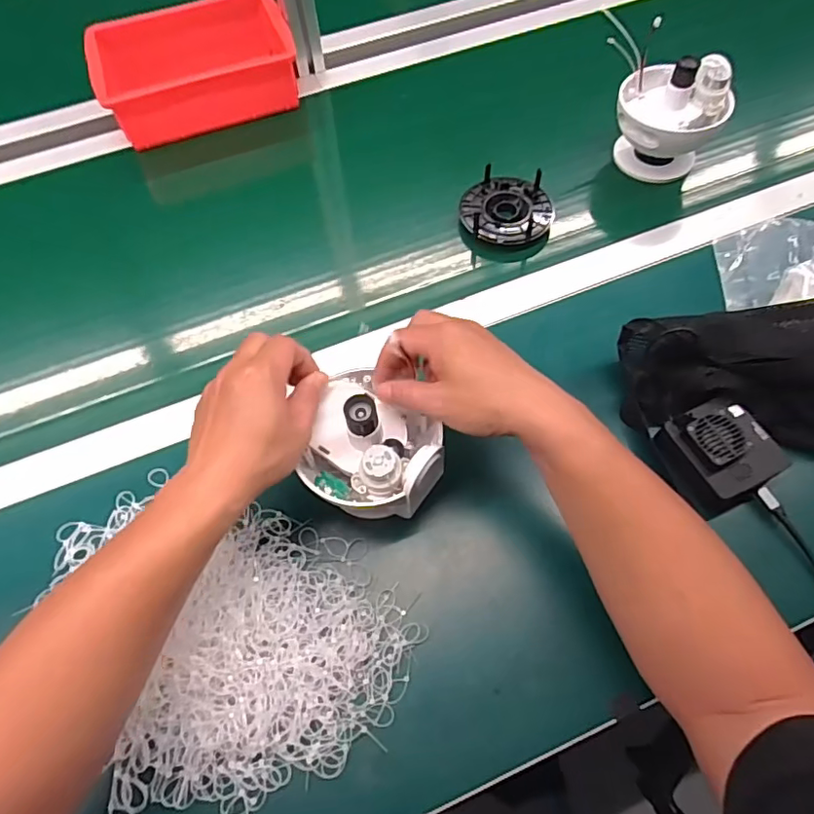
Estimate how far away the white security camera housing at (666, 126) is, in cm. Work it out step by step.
Opposite edges: (679, 59), (679, 180)
Physical size ≈ 13.3 cm
Apparent size = 180 − 59 = 121 px
Focal length ≈ 550 px
Depth = focal length × physical size ÷ apparent size = 550 × 13.3 ÷ 121 = 60.5 cm
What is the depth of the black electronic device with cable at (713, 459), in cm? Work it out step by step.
Opposite edges: (687, 410), (751, 498)
Physical size ≈ 9.1 cm
Apparent size = √((751 − 687)² + (498 − 410)²) = 109 px
Depth = focal length × physical size ÷ apparent size = 550 × 9.1 ÷ 109 = 45.9 cm
